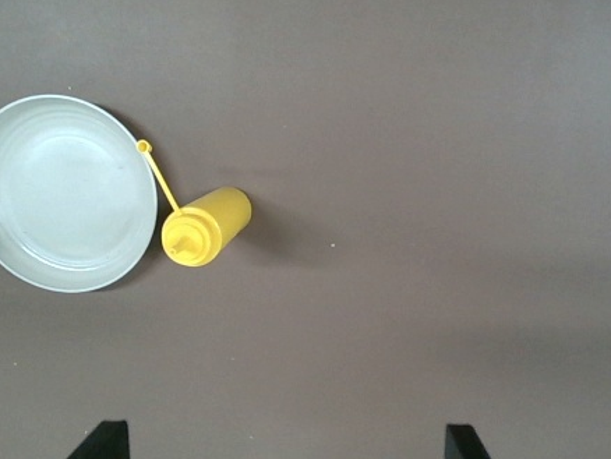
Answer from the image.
**Question:** Quick one: the surface at (327,402) or the surface at (417,52), which is farther out from the camera?
**Answer:** surface at (327,402)

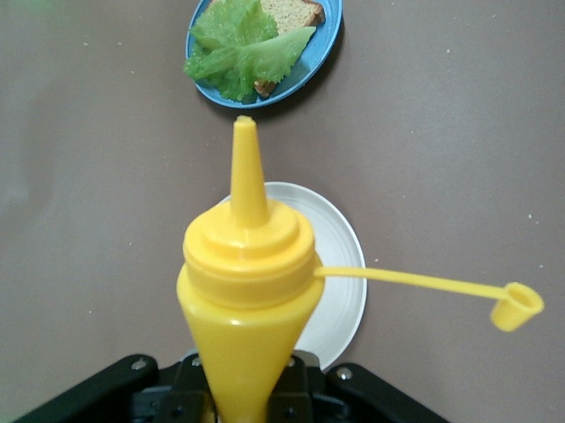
**Question:** Quick one: the surface at (10,130) or the surface at (494,275), which is farther out from the camera?
**Answer:** surface at (10,130)

